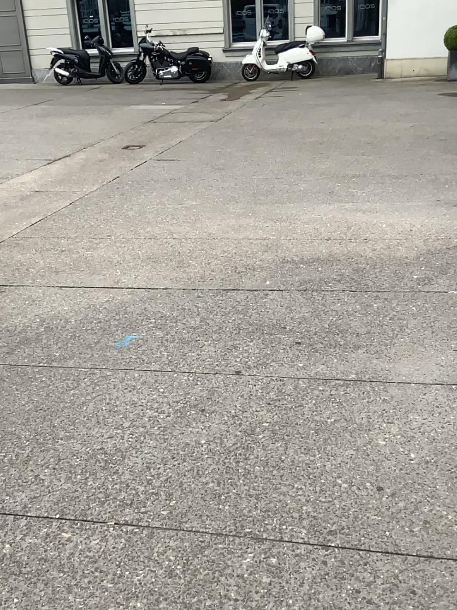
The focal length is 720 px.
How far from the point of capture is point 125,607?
204cm

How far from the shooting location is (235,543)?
226 cm

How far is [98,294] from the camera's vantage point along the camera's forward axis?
4.54 m

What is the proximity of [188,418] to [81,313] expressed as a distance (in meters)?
1.48

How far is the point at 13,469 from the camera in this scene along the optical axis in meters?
2.75

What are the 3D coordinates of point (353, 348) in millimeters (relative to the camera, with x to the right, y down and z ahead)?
(621, 213, 3535)

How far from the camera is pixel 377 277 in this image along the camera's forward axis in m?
4.43

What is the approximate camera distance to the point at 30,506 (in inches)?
99.3

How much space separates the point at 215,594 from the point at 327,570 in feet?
1.12

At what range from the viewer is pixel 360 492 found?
2.45 m

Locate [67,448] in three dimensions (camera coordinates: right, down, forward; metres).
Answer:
(-0.64, 0.58, 2.86)

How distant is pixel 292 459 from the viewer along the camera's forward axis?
2.68 meters

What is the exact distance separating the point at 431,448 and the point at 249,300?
1799 millimetres

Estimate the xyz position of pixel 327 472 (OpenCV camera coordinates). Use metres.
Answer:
(0.36, 0.61, 2.58)

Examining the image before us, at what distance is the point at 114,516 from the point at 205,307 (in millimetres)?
1919

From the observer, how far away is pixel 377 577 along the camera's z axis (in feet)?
6.80
